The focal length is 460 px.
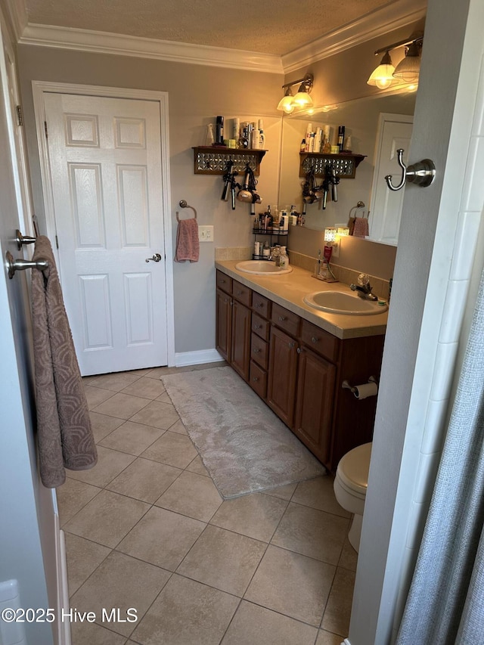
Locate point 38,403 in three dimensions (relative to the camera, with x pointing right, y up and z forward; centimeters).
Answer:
(-52, -20, 116)

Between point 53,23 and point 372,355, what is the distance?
273 cm

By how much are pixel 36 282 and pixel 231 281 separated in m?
2.39

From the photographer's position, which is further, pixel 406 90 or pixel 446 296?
pixel 406 90

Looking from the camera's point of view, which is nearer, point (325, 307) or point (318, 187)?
point (325, 307)

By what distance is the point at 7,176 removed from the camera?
1.27m

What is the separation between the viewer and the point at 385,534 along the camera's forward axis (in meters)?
1.26

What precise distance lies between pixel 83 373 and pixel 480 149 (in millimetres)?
3253

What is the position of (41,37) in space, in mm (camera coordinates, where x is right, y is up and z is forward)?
(-1253, 1786, 2865)

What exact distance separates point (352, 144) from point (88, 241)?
6.41 feet

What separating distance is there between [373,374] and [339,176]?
53.9 inches

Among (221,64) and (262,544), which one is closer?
(262,544)

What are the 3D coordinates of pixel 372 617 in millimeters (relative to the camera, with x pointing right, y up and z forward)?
(384, -868, 1347)

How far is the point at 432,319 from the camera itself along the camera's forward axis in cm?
106

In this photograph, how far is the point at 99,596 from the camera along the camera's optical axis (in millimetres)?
1742

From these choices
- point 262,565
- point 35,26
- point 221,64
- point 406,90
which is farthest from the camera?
point 221,64

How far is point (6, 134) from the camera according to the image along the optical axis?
1.41 m

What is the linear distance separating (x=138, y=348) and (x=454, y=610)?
297cm

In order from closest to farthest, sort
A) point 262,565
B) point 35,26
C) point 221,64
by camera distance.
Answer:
point 262,565
point 35,26
point 221,64

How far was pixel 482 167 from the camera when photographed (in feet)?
3.14

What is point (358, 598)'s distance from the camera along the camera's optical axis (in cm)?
142

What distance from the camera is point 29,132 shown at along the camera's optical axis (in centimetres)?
300

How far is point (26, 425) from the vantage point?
1059 millimetres
